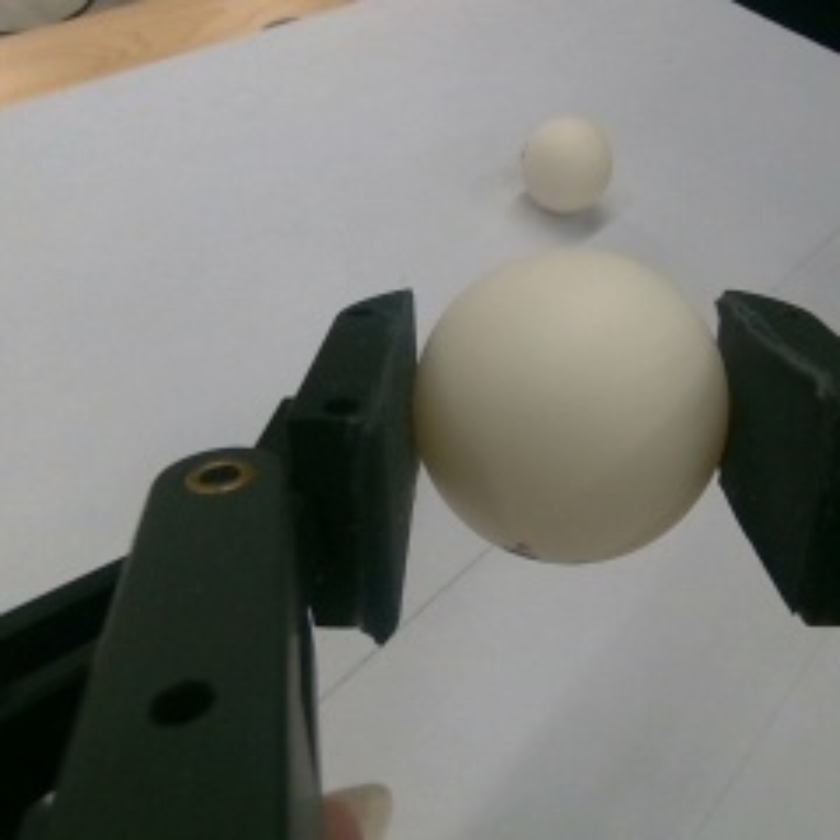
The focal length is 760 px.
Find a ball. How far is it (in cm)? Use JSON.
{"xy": [572, 407], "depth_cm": 9.4}
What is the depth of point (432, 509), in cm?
23.5
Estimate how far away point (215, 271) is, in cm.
28.5
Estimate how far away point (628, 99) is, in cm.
41.6
